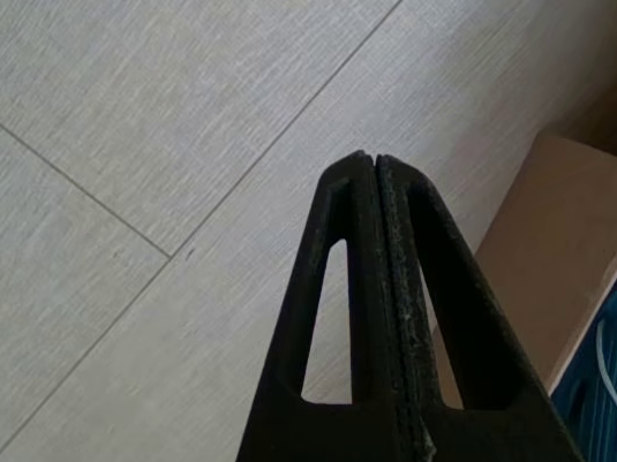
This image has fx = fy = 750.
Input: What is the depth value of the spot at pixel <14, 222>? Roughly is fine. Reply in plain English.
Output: The distance from the camera to the spot at pixel <14, 222> is 40 cm.
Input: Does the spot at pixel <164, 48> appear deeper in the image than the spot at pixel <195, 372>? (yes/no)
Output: No
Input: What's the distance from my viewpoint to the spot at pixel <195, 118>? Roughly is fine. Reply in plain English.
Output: Seen from the camera, the spot at pixel <195, 118> lies at a depth of 39 cm.
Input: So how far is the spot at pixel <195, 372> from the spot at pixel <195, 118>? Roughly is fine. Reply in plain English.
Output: distance from the spot at pixel <195, 372> to the spot at pixel <195, 118> is roughly 15 cm
